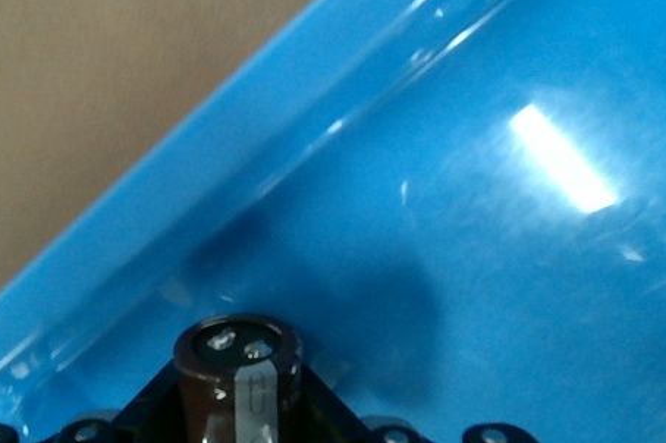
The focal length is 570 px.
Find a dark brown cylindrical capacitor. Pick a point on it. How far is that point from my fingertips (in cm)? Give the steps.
Where the fingertips would meet: pixel (240, 406), depth ≈ 16.4 cm
Dark brown cylindrical capacitor: pixel (236, 361), depth ≈ 12.2 cm
Ahead = object depth - fingertip depth = 12.2 - 16.4 = -4.2 cm
Right of the fingertips ≈ 0.2 cm
Down from the fingertips ≈ -2.6 cm
Total distance = sqrt(ahead^2 + right^2 + down^2) = sqrt((-4.2)^2 + 0.2^2 + (-2.6)^2) = 4.9 cm
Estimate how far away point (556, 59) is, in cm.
12.0
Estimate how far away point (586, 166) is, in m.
0.125
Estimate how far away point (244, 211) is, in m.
0.139
